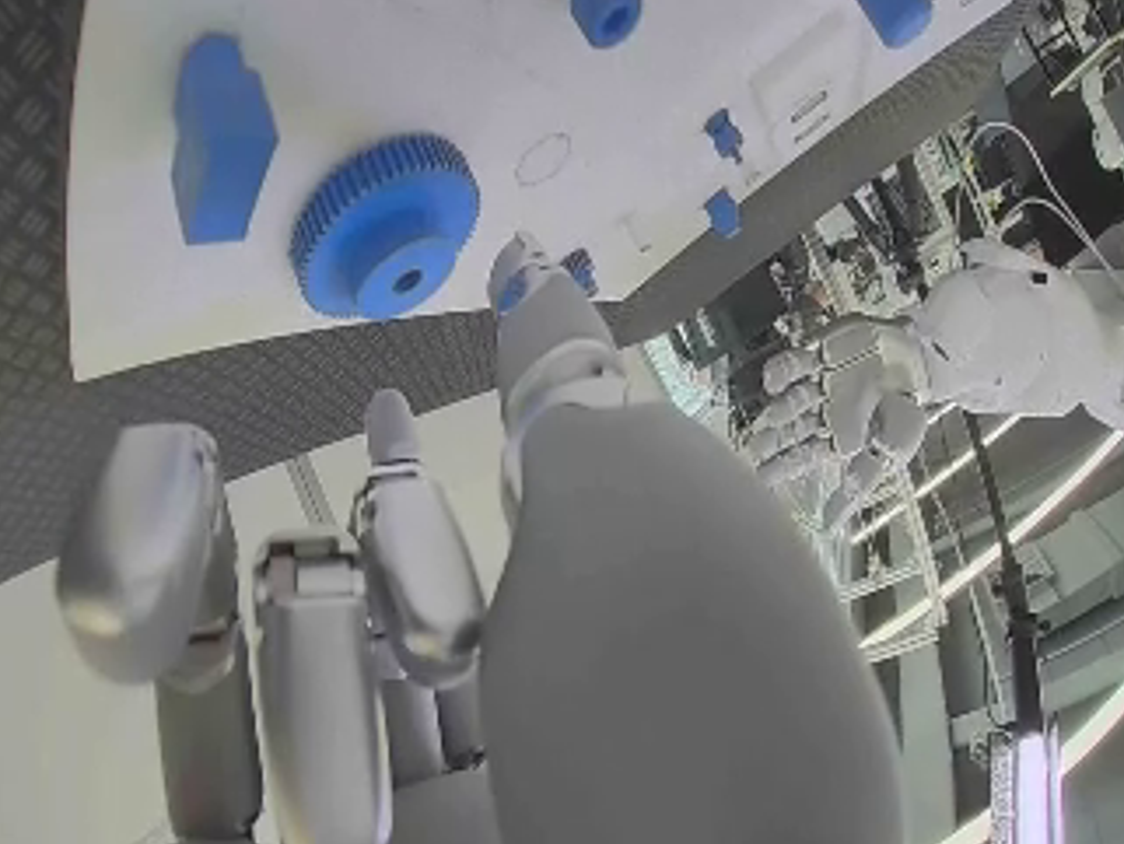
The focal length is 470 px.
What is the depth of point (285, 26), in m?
0.07
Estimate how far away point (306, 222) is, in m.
0.11
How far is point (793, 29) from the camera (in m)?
0.14
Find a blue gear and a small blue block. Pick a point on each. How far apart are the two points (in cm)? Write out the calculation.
Blue gear: pixel (390, 222), depth ≈ 11.7 cm
Small blue block: pixel (225, 127), depth ≈ 5.5 cm
Difference in the image plane ≈ 1.6 cm
Depth difference = 11.7 - 5.5 = 6.2 cm
Straight-line distance = √(difference in the image plane² + depth difference²) = √(1.6² + 6.2²) = 6.4 cm
